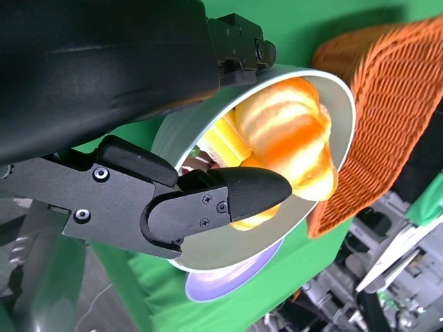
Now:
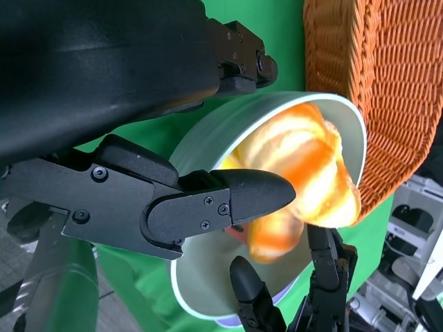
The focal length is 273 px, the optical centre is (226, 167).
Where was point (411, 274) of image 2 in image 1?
[360, 268]
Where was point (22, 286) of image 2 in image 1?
[18, 239]
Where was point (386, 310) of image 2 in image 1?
[332, 294]
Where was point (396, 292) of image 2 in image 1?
[344, 280]
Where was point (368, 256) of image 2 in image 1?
[325, 254]
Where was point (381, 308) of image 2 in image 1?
[329, 292]
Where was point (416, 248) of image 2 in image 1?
[369, 249]
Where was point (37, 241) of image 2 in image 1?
[30, 198]
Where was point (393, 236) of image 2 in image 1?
[352, 234]
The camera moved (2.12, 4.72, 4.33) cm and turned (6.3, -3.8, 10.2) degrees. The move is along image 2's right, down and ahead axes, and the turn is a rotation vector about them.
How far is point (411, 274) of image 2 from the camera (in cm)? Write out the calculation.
In image 1: (360, 268)
Lens distortion: small
Without the rotation = (360, 268) rotated by (-6.3, 3.8, -10.2) degrees = (410, 279)
Disparity in y = 279 − 274 = 5 px, too small to triangulate
Depth ≈ 170.4 cm
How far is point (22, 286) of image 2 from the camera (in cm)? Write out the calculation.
In image 1: (18, 239)
Lens distortion: too large to triangulate
Depth ≈ 40.2 cm
